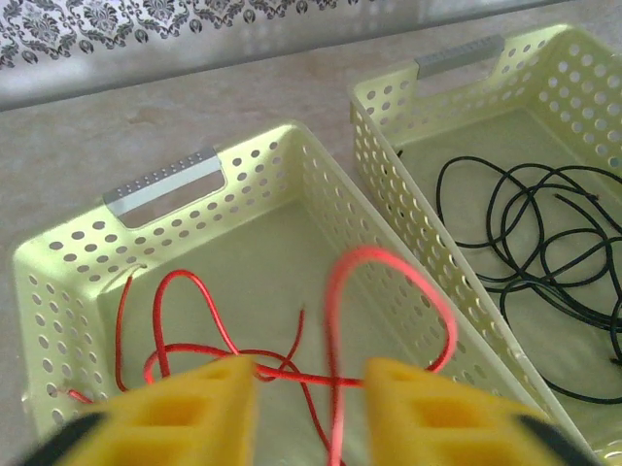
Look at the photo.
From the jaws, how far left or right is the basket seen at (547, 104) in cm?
22.3 cm to the right
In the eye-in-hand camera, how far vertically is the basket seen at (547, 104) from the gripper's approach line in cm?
2.8 cm up
